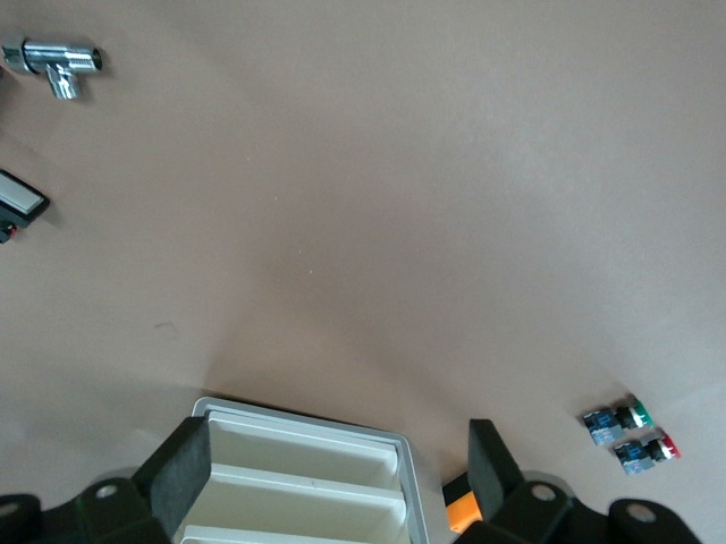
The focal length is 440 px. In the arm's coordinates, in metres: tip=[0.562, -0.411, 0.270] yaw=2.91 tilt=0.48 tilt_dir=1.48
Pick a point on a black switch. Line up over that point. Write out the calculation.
Black switch: pixel (17, 204)
Spot straight below the gripper: (331, 182)
Error right in the image ≈ -0.259 m
Error up in the image ≈ 0.002 m
Image right, in the arm's axes = (cos(yaw), sin(yaw)) = (cos(2.91), sin(2.91)) = (-0.973, 0.230)
Image up, in the arm's axes = (-sin(yaw), cos(yaw)) = (-0.230, -0.973)
Move = error right * image right + error up * image up = -0.259 * (-0.973, 0.230) + 0.002 * (-0.230, -0.973) = (0.252, -0.062) m
New position = tip + move = (0.562, -0.411) + (0.252, -0.062) = (0.814, -0.473) m
Distance to move = sqrt(0.252^2 + (-0.062)^2) = 0.260 m
Lined up before the move (within 0.02 m)? 0.260 >= 0.02, so no
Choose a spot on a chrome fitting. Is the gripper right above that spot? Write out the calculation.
Chrome fitting: pixel (57, 62)
Spot straight below the gripper: (331, 182)
Error right in the image ≈ -0.190 m
Error up in the image ≈ 0.106 m
Image right, in the arm's axes = (cos(yaw), sin(yaw)) = (cos(2.91), sin(2.91)) = (-0.973, 0.230)
Image up, in the arm's axes = (-sin(yaw), cos(yaw)) = (-0.230, -0.973)
Move = error right * image right + error up * image up = -0.190 * (-0.973, 0.230) + 0.106 * (-0.230, -0.973) = (0.160, -0.147) m
New position = tip + move = (0.562, -0.411) + (0.160, -0.147) = (0.722, -0.558) m
Distance to move = sqrt(0.160^2 + (-0.147)^2) = 0.217 m
Lined up (within 0.02 m)? 0.217 >= 0.02, so no
